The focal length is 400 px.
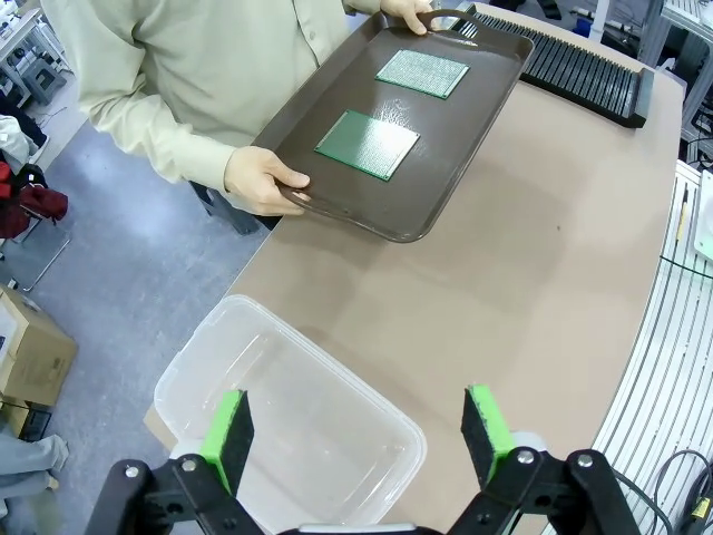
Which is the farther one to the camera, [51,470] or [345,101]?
[51,470]

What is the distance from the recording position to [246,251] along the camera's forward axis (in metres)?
1.676

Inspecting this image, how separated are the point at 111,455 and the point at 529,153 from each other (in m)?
1.886

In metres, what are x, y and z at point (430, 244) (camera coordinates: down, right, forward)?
(-0.042, 0.111, 0.605)

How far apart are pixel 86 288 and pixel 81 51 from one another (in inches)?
71.65

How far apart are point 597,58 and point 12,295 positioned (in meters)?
2.516

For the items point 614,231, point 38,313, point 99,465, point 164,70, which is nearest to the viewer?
point 164,70

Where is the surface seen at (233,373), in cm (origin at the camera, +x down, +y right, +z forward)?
(15.4, -18.7, 57.5)

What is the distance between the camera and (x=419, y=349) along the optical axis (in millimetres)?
546

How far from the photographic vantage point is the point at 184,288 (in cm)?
166.9

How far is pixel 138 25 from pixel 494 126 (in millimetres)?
603

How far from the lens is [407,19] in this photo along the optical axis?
561 millimetres

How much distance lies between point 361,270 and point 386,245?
54 millimetres

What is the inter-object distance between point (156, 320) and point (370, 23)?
1.530 metres

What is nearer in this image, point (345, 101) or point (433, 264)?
point (345, 101)

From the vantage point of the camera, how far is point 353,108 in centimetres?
52.9

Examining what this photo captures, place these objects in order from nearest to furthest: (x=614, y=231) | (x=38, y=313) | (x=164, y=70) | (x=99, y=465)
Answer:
(x=164, y=70) < (x=614, y=231) < (x=99, y=465) < (x=38, y=313)

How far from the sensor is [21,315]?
53.28 inches

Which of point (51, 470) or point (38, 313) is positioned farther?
point (38, 313)

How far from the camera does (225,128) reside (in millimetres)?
587

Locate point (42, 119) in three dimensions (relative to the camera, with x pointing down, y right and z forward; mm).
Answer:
(-1394, -2880, 2672)

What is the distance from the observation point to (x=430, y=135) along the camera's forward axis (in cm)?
47.6

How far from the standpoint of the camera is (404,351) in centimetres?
54.8
